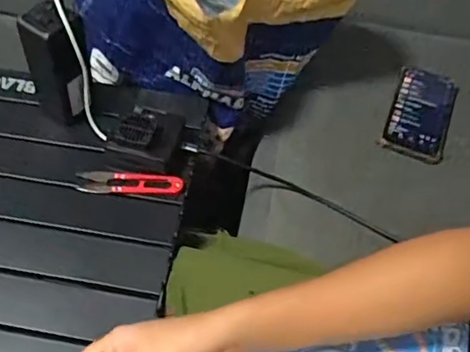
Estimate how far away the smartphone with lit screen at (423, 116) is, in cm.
73.0
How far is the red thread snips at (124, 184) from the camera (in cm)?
61.5
